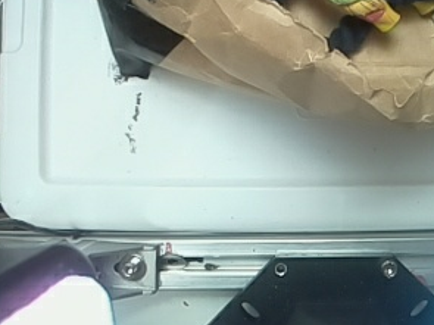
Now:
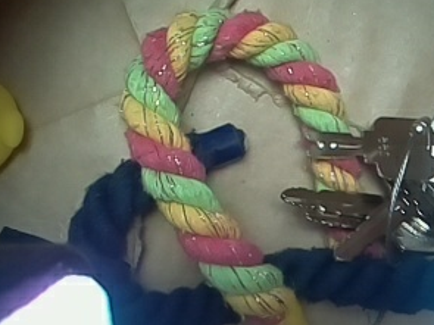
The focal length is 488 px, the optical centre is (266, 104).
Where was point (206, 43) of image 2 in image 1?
out of view
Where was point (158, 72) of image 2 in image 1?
out of view
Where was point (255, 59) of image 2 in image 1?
out of view
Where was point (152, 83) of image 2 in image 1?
out of view
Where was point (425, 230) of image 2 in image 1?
out of view
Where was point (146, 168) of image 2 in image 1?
out of view
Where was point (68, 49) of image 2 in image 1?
out of view
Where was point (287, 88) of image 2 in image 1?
out of view
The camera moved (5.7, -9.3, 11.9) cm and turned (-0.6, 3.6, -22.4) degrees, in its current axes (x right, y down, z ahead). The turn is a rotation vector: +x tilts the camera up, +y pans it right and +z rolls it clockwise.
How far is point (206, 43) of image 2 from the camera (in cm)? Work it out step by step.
Match in image 1: out of view, so can't triangulate
Estimated depth ≈ 15.5 cm
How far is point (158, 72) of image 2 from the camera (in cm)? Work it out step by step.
Match in image 1: out of view, so can't triangulate
Estimated depth ≈ 14.8 cm
